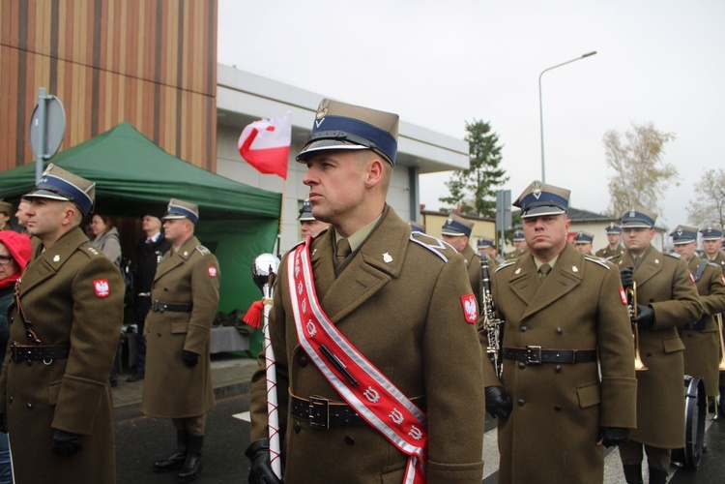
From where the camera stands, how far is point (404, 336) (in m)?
1.92

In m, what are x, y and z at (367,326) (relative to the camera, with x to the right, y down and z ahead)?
(0.02, 0.28, 1.92)

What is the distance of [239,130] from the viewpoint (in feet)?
45.2

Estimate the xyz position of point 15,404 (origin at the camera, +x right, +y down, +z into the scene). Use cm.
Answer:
(-190, 89, 314)

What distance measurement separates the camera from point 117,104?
10453mm

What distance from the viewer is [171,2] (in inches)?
441

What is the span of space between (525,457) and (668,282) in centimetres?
241

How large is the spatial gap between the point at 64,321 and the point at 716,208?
41370 mm

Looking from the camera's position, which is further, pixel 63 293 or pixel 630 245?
pixel 630 245

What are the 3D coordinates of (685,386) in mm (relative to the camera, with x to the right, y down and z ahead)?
(2851, 1274, 5062)

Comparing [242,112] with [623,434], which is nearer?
[623,434]

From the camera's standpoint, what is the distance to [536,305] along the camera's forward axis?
11.5 ft

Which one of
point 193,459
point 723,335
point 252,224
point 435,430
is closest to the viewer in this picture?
point 435,430

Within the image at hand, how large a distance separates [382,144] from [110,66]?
32.3 feet

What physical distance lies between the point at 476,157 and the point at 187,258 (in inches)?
2018

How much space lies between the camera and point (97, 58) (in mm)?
10172

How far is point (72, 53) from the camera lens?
9875 millimetres

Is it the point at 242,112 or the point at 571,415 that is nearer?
the point at 571,415

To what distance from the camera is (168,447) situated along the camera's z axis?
5.70 metres

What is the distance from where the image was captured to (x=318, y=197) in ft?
6.68

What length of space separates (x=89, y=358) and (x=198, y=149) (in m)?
9.06

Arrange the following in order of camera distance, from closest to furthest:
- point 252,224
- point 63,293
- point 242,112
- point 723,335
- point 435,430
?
point 435,430 → point 63,293 → point 723,335 → point 252,224 → point 242,112

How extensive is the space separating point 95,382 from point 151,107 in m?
8.88
